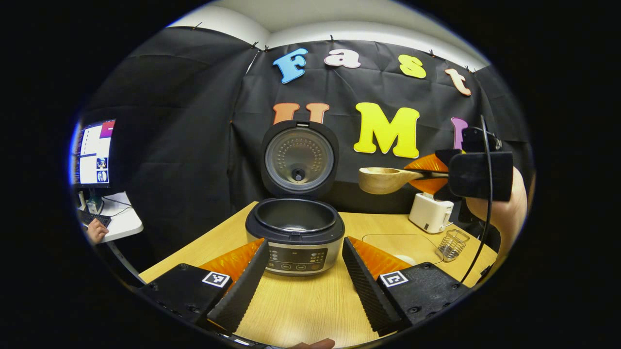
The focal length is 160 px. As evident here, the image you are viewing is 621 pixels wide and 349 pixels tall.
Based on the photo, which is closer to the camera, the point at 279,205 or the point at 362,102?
the point at 279,205

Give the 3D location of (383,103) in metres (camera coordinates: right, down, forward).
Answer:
(0.362, -0.411, 0.626)

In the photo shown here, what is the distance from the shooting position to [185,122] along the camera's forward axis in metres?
0.57

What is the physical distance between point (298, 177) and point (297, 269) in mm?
282

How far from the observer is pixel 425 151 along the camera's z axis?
0.59m

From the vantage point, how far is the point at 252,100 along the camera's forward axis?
79.5 cm

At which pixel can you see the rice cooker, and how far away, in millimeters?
(295, 236), 254 millimeters

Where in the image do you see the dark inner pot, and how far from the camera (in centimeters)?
(295, 216), 43.2 centimeters

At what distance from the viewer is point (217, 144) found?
751 millimetres

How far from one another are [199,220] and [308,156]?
0.77m

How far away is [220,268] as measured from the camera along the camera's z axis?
3.02 inches

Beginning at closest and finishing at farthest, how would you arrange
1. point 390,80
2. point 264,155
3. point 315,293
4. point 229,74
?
1. point 315,293
2. point 264,155
3. point 390,80
4. point 229,74

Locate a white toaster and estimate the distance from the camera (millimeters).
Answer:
(429, 213), 485 millimeters

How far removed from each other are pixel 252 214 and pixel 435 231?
675mm

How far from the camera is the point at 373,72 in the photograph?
0.61 m

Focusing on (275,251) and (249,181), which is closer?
(275,251)

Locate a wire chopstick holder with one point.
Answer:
(452, 245)

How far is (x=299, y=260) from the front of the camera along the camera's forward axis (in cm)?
24.1

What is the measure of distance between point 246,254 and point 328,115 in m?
0.76

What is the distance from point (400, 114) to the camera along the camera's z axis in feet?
1.98

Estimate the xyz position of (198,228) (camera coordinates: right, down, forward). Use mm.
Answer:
(-658, 345, 679)

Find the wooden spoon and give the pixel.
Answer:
[385, 179]

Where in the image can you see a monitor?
(93, 153)
